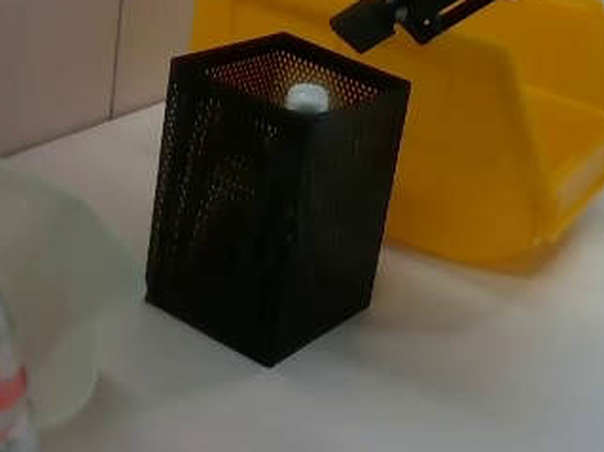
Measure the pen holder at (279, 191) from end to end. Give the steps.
True size ~ 13.6 cm
Opposite edges: (238, 351), (298, 39)
Size in the image = sqrt((298 - 238)**2 + (351 - 39)**2) = 318 px
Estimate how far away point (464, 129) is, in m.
0.540
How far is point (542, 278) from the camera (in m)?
0.575
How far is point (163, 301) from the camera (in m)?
0.485
